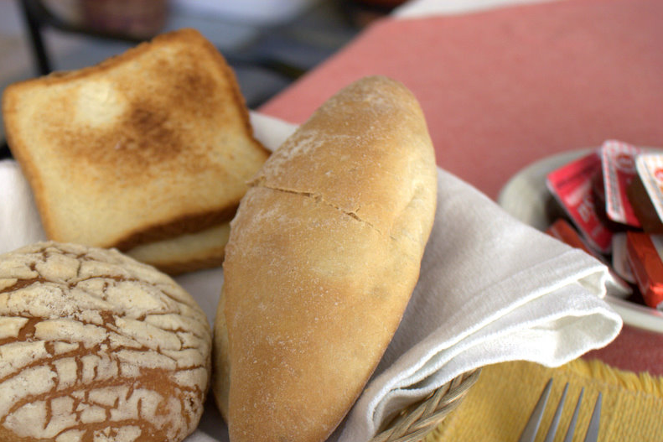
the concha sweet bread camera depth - 33.3 cm
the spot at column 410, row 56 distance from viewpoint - 60.7 cm
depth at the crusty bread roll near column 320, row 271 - 33.2 cm
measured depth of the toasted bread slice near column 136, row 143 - 46.0 cm
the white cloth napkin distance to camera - 33.5 cm
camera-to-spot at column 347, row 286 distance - 32.9 cm
